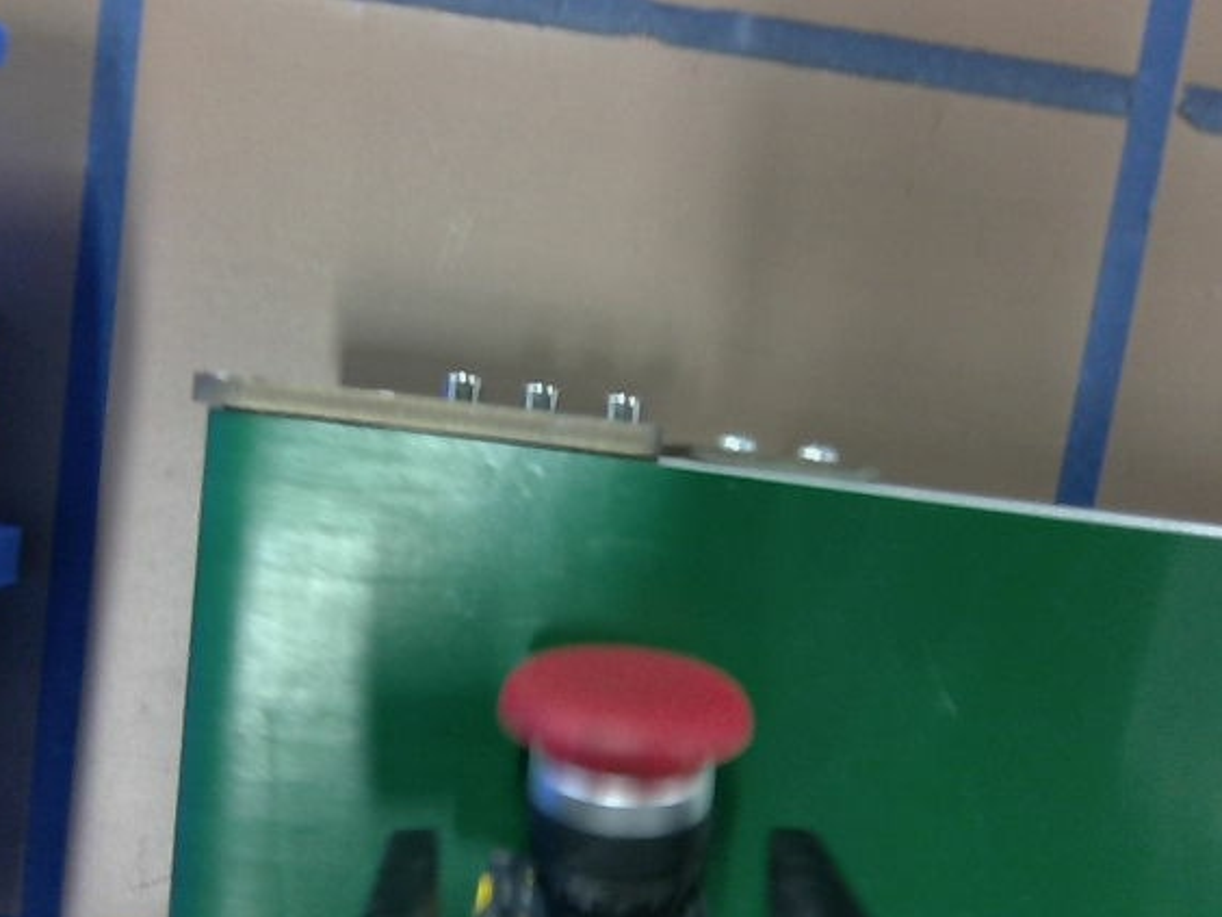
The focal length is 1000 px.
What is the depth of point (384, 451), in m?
0.17
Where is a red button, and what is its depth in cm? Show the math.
Position in the image: (599, 707)
Edges: (503, 691), (751, 729)
Size in the image = √((751 − 503)² + (729 − 691)²) = 251 px
Real size ≈ 3.9 cm
Distance = focal length × real size ÷ size in the image = 1000 × 3.9 ÷ 251 = 15.5 cm
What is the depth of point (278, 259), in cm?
23.7
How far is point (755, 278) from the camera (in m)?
0.24
